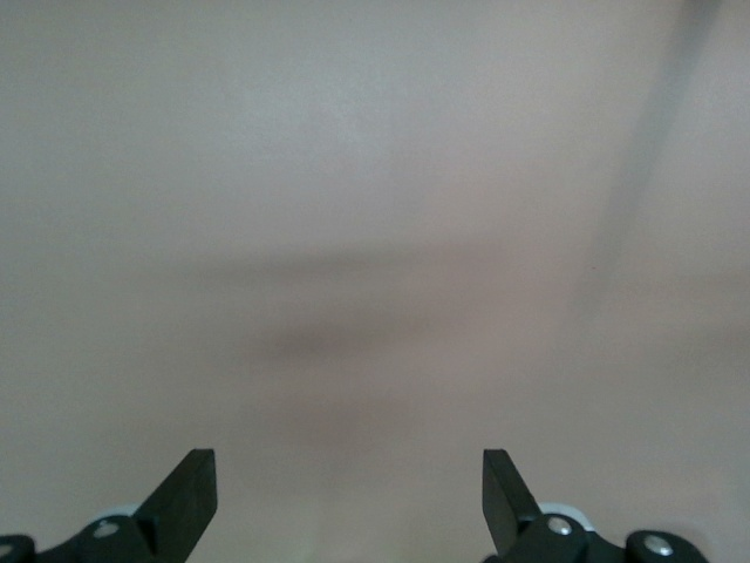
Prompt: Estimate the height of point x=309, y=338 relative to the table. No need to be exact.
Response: ~0 cm.

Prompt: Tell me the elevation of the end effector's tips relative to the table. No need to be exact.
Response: ~44 cm.

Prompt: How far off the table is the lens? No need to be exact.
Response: ~58 cm.

